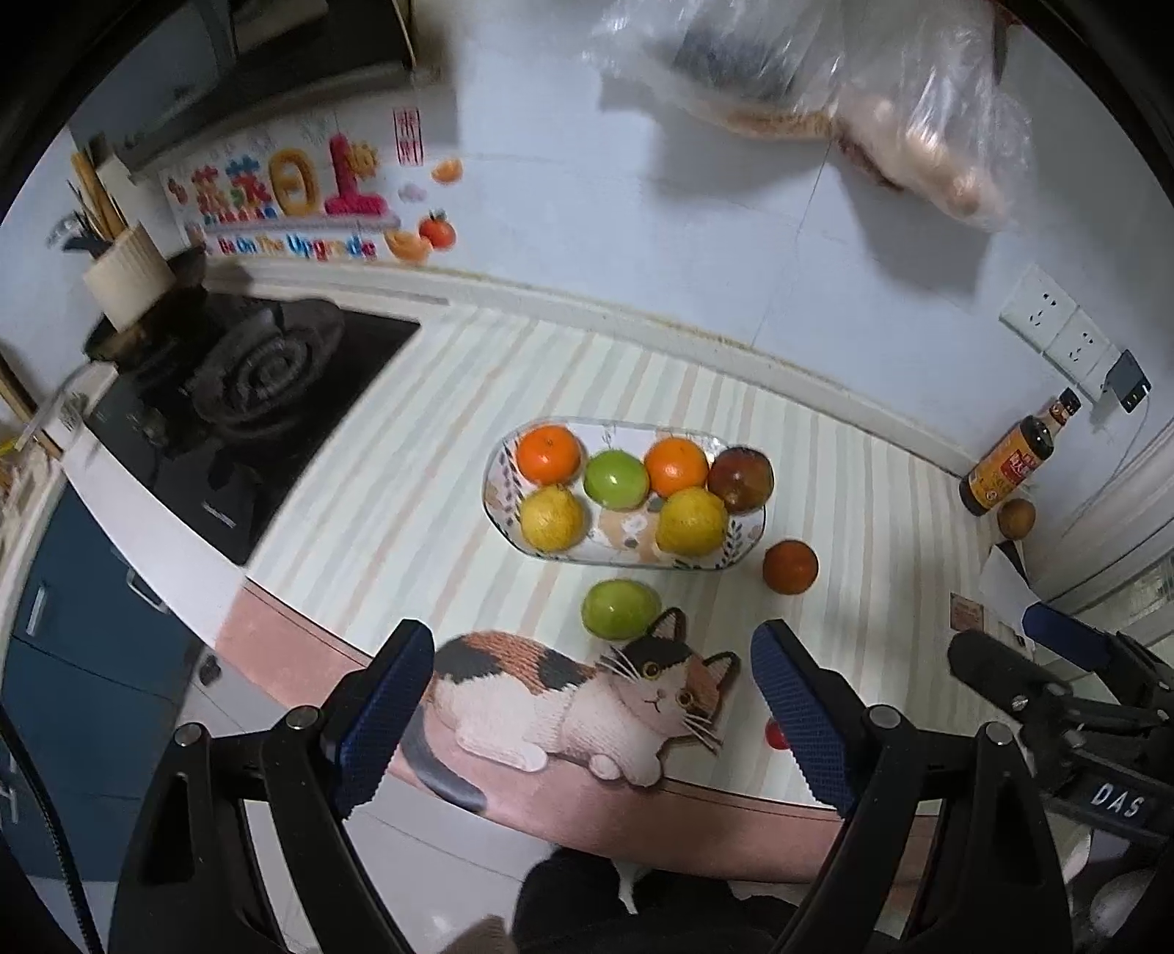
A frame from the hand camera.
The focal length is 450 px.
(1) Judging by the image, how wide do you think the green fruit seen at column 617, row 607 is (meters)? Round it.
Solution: Looks like 0.07 meters.
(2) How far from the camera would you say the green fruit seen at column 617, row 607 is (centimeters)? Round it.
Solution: About 35 centimeters from the camera.
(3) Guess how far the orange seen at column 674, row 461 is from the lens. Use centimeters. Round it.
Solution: 41 centimeters.
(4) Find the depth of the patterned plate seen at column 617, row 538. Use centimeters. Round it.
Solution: About 42 centimeters from the camera.
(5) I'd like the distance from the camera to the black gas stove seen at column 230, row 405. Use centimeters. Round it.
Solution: I'd estimate 44 centimeters.
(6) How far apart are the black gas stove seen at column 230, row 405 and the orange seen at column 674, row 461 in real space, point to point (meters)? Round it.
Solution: My estimate is 0.56 meters.
